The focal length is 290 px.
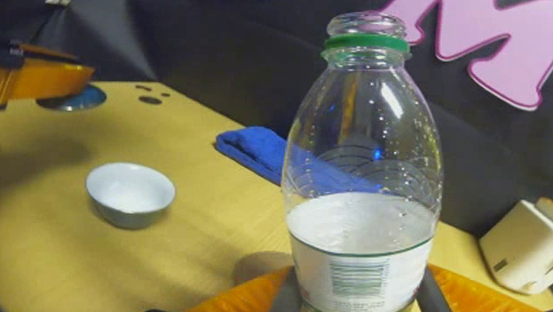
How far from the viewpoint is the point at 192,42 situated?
704 millimetres

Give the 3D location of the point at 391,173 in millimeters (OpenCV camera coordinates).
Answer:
(37, 6, 90)

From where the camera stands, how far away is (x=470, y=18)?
429 millimetres

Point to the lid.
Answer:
(75, 100)

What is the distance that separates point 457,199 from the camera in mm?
558

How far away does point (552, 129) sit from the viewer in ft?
1.326

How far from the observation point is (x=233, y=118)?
0.772 meters

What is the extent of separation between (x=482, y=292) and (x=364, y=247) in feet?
0.194

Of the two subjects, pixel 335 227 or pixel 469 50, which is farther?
pixel 469 50

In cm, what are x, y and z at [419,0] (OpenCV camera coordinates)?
(25.7, -37.1, 46.5)

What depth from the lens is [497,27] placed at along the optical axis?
40.5 centimetres

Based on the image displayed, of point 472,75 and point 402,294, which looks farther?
point 472,75

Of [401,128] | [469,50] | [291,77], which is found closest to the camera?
[401,128]

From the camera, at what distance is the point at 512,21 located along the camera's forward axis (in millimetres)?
383

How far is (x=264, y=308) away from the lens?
0.330 feet

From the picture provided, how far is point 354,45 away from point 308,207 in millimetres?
68

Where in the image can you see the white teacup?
(130, 195)

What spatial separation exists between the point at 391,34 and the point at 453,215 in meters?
0.636

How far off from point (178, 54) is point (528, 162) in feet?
2.947

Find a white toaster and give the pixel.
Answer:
(534, 248)
